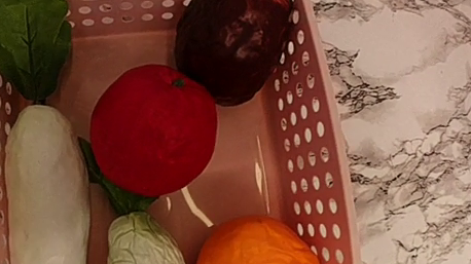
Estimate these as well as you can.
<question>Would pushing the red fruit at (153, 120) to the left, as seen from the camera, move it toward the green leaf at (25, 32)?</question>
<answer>yes</answer>
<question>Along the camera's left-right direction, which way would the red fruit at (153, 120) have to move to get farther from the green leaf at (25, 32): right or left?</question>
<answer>right</answer>
